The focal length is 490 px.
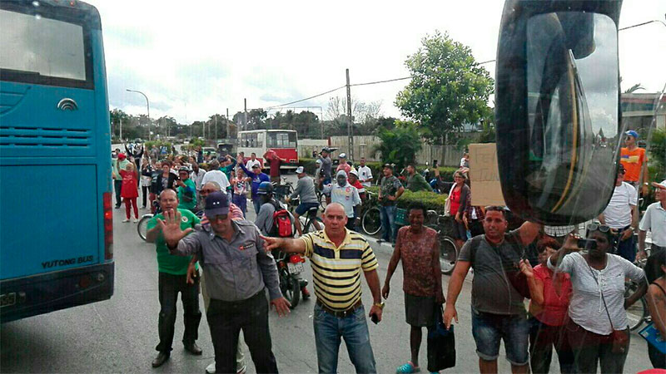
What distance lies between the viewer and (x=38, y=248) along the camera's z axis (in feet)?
14.1

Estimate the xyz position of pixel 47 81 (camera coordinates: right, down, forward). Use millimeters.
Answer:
(-2570, -949, 4426)

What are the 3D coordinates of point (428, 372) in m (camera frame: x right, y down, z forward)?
(0.85, 1.65, 4.37)

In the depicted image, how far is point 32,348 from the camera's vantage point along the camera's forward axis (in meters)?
4.80

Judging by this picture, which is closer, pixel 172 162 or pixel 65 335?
pixel 65 335

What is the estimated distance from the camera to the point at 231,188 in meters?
12.0

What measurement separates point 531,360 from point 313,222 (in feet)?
22.5

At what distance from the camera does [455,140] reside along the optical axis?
260 cm

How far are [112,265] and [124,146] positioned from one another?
68.4ft

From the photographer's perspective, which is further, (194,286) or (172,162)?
(172,162)

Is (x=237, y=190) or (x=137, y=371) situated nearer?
(x=137, y=371)

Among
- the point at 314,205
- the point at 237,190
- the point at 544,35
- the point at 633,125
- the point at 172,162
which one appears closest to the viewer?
the point at 544,35

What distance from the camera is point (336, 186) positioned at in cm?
974

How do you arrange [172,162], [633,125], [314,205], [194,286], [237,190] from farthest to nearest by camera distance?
1. [172,162]
2. [237,190]
3. [314,205]
4. [194,286]
5. [633,125]

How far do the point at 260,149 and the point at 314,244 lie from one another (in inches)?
1211

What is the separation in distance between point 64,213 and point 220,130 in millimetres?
71780

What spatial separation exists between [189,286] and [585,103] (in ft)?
13.5

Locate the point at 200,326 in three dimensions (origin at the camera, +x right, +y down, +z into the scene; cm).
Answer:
(-149, 156, 551)

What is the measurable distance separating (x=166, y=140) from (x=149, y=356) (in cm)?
6423

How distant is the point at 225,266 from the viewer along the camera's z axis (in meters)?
3.60

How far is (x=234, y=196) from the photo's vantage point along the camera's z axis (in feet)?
41.2

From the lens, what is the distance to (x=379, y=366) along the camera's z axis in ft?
14.9

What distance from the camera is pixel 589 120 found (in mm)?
1125
